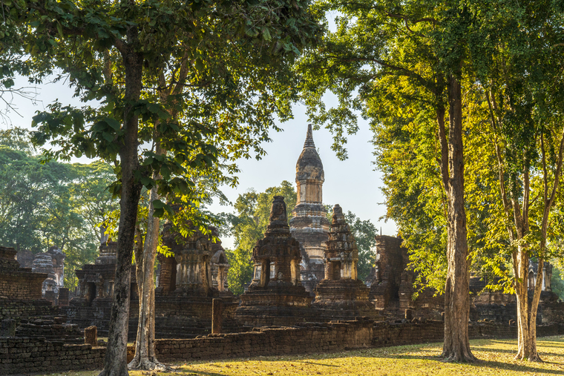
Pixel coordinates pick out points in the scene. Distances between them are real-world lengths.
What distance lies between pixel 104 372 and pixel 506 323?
22886mm

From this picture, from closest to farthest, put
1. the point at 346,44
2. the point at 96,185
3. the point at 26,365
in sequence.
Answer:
the point at 26,365, the point at 346,44, the point at 96,185

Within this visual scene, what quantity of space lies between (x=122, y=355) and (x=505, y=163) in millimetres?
9729

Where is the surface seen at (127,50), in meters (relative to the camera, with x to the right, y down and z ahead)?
(-2.26, -2.00, 7.70)

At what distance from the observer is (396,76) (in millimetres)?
13906

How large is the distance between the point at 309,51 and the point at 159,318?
435 inches

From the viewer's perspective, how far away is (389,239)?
2964 centimetres

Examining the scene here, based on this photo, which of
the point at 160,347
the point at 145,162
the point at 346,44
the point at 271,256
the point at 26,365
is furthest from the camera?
the point at 271,256

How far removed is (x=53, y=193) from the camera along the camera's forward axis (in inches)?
1594

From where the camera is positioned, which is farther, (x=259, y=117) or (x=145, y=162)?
(x=259, y=117)

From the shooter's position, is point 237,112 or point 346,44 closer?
point 237,112

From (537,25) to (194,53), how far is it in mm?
7003

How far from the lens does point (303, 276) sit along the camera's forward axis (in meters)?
31.7

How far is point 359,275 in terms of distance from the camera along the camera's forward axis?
42.2m

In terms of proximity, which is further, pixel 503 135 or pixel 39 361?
pixel 503 135

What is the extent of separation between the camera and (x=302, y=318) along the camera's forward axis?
20297 millimetres

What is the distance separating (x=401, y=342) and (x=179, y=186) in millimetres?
12342

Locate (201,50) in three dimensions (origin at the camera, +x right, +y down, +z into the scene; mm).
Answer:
(-1315, -2243, 8625)

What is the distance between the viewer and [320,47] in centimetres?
1334

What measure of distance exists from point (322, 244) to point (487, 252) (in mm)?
13459

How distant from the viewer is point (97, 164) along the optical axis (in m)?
42.9

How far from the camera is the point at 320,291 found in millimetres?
23734

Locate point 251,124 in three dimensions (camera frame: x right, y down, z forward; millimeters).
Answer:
(-659, -1400, 11578)
